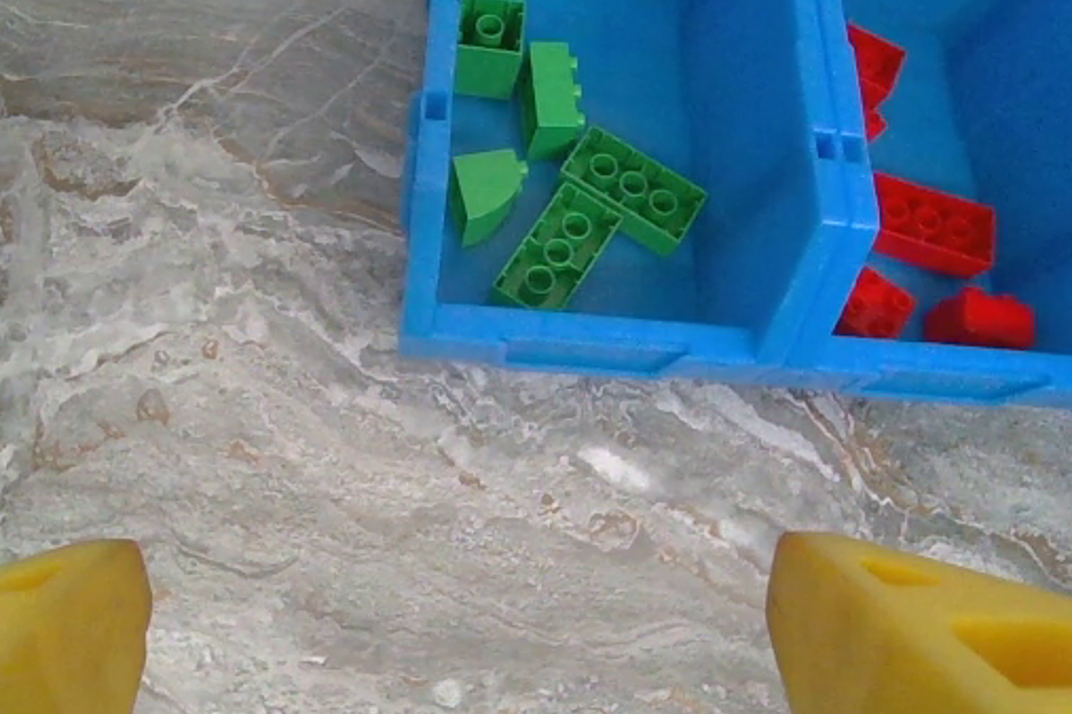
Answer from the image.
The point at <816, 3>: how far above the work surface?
It's 11.4cm up.
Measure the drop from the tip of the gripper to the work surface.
The tips are 26.0cm up.
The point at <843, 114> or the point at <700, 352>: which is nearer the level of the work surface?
The point at <700, 352> is lower.
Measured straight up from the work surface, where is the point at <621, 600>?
Its height is 0.0cm.
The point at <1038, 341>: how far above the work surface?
Its height is 2.7cm.
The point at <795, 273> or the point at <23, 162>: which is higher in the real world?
It's the point at <795, 273>.
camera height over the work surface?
It's 35.9cm up.
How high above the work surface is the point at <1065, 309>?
Its height is 4.4cm.
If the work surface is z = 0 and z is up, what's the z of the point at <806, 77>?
It's 11.5cm up.
